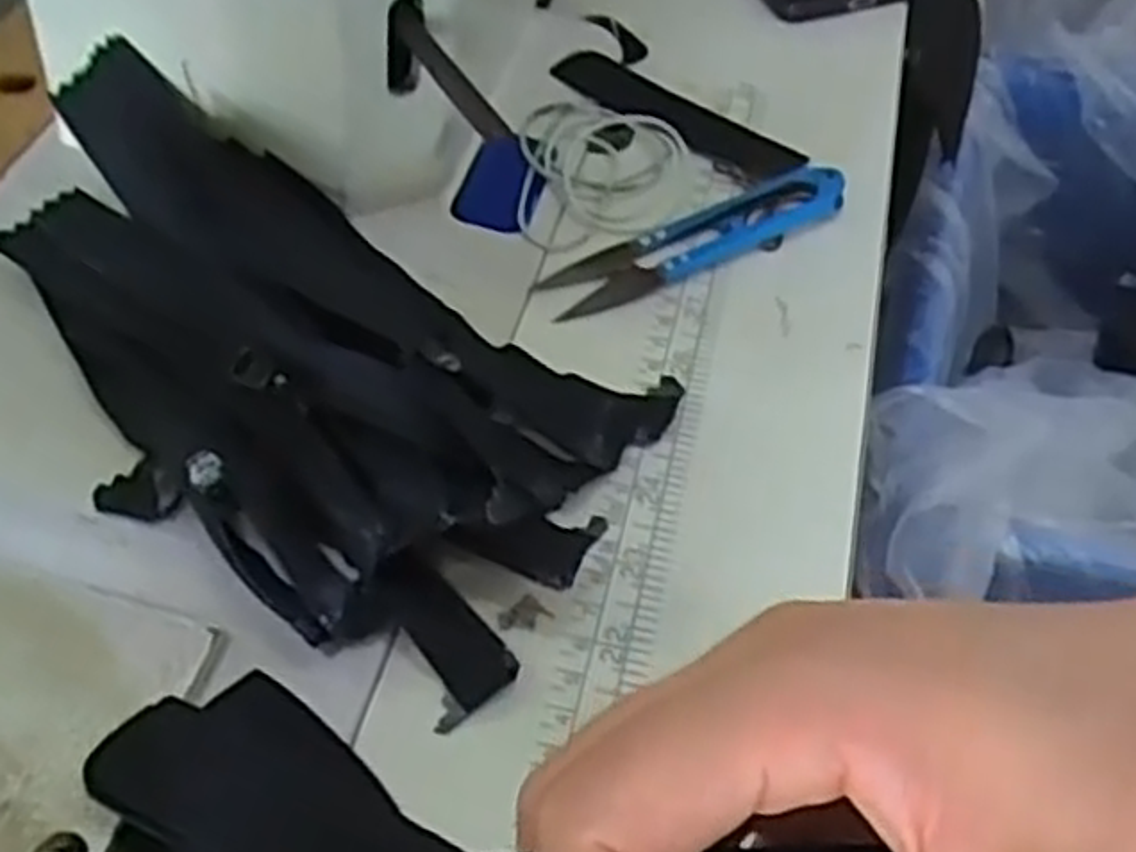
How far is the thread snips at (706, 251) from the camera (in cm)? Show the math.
Endpoints: (540, 292), (837, 168)
Real size ≈ 11.1 cm
Size in the image = √((837 - 540)² + (292 - 168)²) = 322 px
Focal length ≈ 1170 px
Depth = focal length · real size / size in the image = 1170 · 11.1 / 322 = 40.3 cm
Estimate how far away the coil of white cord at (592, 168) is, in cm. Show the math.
Endpoints: (523, 148), (684, 148)
Real size ≈ 6.0 cm
Size in the image = 684 - 523 = 161 px
Depth = focal length · real size / size in the image = 1170 · 6.0 / 161 = 43.6 cm
